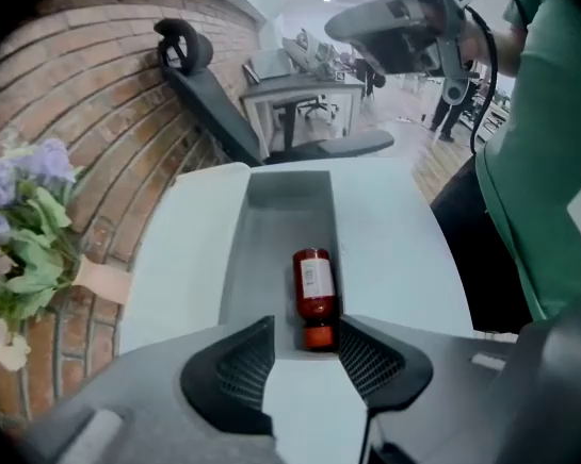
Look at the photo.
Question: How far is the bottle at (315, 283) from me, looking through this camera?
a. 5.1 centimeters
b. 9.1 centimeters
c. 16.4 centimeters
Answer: c

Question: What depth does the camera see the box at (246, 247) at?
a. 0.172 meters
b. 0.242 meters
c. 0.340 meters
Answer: b

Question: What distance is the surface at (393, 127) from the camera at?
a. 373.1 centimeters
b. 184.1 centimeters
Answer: b

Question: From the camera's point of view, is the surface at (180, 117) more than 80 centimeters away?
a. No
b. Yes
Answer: a

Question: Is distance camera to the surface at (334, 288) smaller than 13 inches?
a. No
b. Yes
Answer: b

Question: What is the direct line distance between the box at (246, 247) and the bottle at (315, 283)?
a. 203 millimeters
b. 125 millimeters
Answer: b

